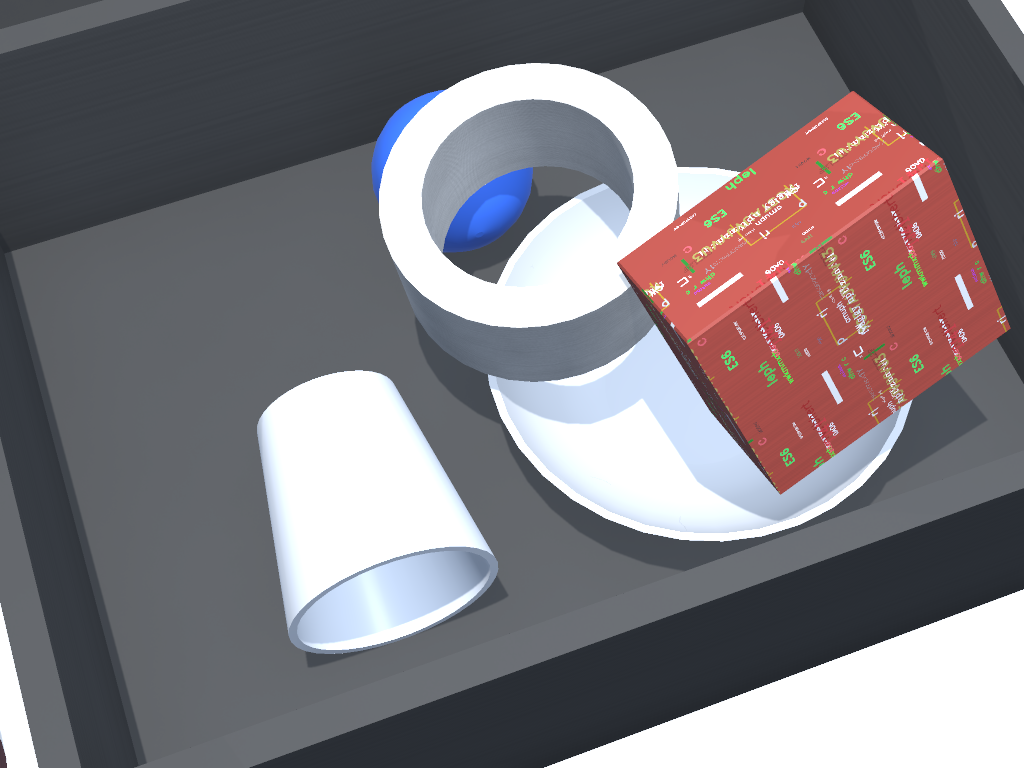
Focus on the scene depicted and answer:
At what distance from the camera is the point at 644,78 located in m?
0.737

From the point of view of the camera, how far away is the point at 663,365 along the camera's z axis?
66.2cm

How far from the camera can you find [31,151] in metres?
0.649

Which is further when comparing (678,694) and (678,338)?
(678,694)

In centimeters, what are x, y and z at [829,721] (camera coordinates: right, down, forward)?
(11.7, 12.4, 59.8)

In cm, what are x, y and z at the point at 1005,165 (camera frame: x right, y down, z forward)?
(18.8, -8.3, 61.7)

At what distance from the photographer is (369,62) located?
2.218ft

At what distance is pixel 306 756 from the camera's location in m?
0.481

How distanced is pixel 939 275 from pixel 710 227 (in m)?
0.077

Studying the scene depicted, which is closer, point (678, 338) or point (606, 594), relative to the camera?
point (678, 338)

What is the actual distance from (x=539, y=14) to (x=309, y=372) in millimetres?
181

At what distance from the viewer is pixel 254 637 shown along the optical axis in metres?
0.613

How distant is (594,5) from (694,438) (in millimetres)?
195

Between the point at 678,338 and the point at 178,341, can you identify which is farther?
the point at 178,341

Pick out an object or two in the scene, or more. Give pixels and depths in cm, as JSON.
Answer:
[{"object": "cup", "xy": [364, 517], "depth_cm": 55.3}, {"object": "box", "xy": [820, 289], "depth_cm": 52.0}]

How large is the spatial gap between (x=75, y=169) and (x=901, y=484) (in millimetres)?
358

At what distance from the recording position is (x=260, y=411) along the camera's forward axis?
658mm

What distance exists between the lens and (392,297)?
0.683m
